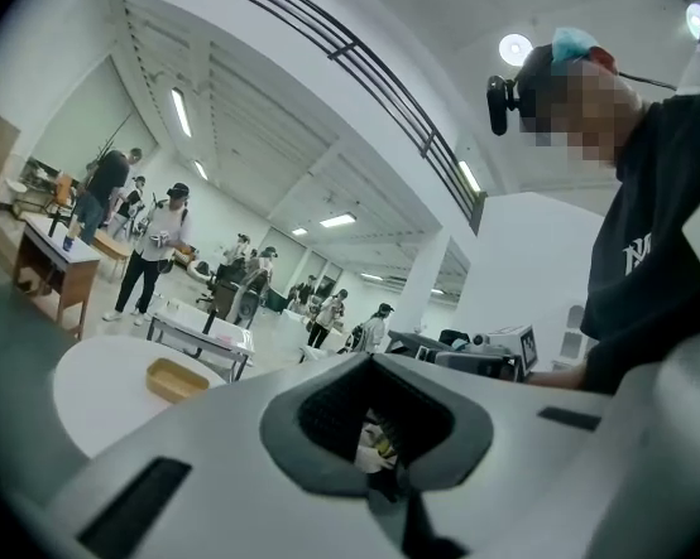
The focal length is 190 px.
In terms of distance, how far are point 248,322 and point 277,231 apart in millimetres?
3162

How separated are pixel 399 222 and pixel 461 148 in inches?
92.55

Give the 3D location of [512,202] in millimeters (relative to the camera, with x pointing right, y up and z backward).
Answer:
(2535, 1193, -2248)

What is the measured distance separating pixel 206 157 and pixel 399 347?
17.549 feet

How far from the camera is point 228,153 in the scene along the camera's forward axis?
306.9 centimetres

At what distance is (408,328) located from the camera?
6.390ft

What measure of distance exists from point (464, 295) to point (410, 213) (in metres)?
1.416

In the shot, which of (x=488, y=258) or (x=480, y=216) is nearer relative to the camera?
(x=488, y=258)

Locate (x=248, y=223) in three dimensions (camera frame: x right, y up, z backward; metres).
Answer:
(-3.036, 1.606, -5.240)

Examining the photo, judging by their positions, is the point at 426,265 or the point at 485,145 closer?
the point at 426,265

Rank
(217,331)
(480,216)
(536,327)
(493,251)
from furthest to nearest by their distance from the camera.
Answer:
(480,216) > (493,251) > (536,327) > (217,331)

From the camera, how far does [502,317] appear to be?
1.886m

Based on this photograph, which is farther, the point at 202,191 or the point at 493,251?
the point at 202,191

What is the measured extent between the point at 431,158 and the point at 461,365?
268.9cm

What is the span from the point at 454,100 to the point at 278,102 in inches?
114.36

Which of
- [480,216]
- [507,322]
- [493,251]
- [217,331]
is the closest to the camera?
[217,331]

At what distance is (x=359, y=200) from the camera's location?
9.317 ft

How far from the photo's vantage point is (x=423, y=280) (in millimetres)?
2009

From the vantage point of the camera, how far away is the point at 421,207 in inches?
74.69

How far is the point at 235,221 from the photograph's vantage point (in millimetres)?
5078

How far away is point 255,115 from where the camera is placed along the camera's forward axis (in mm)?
1815

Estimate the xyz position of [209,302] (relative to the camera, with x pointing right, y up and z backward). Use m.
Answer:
(-2.821, -0.483, -3.424)

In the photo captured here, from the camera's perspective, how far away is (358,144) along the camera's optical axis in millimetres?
1448
